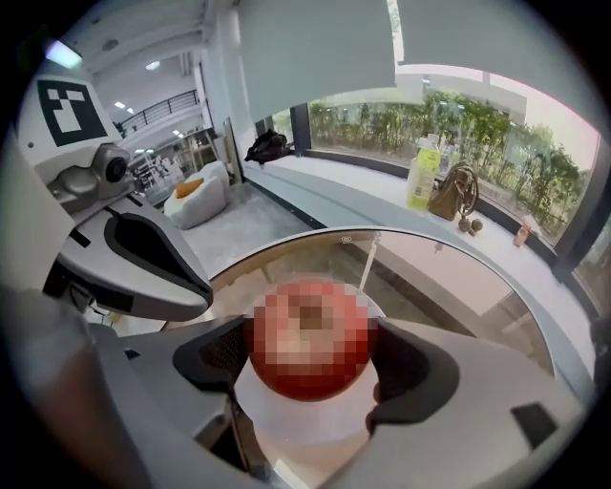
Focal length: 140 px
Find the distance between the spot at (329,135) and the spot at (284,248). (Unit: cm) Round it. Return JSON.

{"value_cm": 120}

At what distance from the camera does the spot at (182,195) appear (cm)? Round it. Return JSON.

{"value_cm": 138}

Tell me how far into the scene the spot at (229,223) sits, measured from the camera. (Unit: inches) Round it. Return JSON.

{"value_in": 53}

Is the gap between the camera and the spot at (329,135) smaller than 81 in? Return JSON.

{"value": true}

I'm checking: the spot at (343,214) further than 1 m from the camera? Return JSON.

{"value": false}

